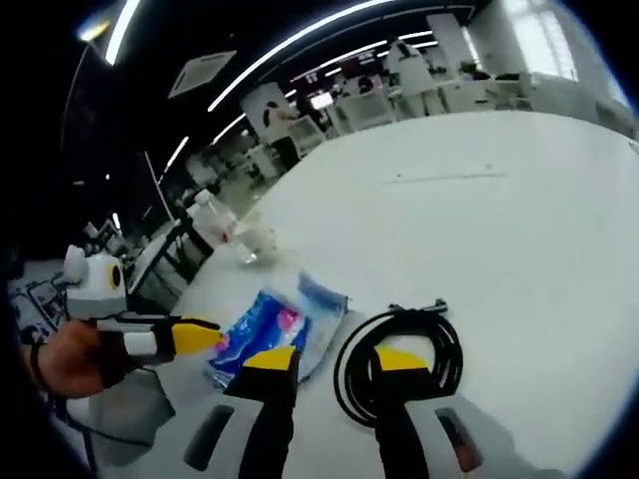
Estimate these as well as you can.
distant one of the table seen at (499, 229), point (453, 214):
Point (453, 214).
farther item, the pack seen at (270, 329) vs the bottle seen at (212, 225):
The bottle.
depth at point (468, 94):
177.2 centimetres.
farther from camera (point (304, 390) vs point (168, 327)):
Point (304, 390).
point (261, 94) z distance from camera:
353.5 centimetres.
